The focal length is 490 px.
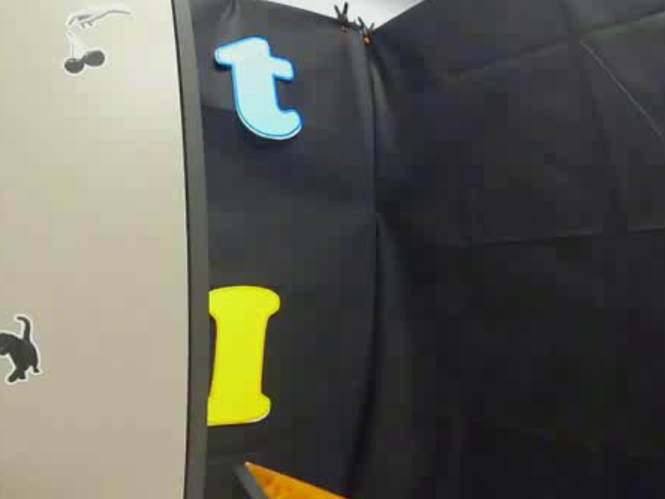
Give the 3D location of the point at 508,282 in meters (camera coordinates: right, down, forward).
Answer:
(0.307, 0.056, 0.772)

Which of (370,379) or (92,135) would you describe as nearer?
(92,135)

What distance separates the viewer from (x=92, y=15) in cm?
33.7

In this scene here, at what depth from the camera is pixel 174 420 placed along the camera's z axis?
34.2cm

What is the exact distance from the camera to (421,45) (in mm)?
914

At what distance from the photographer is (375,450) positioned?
888 mm

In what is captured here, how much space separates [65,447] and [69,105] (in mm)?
313

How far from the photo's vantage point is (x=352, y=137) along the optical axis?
0.98 meters

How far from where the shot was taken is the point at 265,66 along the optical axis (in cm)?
89.6

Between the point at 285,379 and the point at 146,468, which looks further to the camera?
the point at 285,379

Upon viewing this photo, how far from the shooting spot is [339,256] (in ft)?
3.07

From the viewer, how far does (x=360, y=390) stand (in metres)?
0.94

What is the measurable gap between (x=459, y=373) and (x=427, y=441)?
150mm

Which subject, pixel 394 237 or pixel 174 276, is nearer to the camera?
pixel 174 276

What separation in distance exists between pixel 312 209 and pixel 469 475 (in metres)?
0.63

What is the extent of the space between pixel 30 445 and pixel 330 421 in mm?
701

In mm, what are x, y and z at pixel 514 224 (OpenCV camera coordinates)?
(319, -47, 771)

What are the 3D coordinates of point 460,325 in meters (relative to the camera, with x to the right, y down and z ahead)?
(0.238, 0.142, 0.825)

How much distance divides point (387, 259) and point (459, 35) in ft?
1.71

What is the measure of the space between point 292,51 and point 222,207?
426 mm

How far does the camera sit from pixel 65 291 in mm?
307
